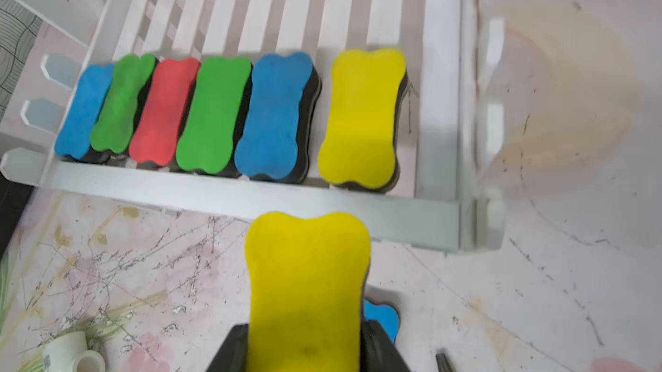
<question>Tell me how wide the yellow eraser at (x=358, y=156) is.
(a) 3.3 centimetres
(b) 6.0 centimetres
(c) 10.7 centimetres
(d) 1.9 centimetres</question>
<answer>(a)</answer>
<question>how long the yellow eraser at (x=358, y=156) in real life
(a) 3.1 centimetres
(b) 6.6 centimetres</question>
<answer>(b)</answer>
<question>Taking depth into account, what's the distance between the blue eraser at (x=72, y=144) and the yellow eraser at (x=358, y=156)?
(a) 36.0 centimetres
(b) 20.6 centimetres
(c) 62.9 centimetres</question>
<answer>(b)</answer>
